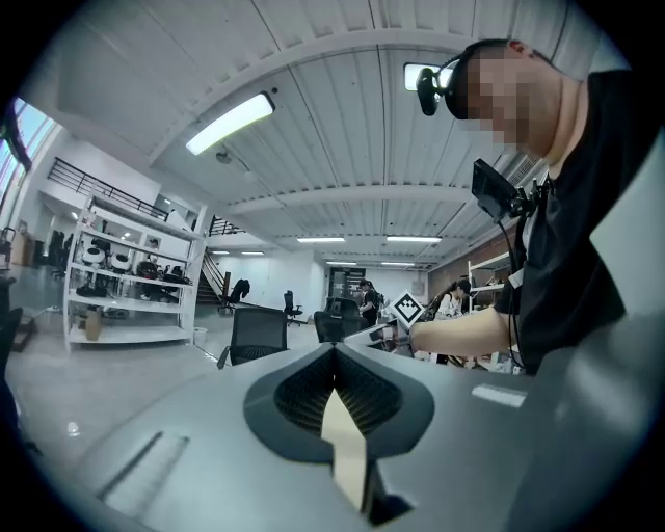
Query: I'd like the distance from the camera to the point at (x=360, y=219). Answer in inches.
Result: 134
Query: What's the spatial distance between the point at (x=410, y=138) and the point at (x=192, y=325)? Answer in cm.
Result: 431
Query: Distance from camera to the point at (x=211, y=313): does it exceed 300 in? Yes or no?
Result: No
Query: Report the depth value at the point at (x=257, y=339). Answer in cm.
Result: 119
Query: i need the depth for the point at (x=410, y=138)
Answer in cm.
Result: 134
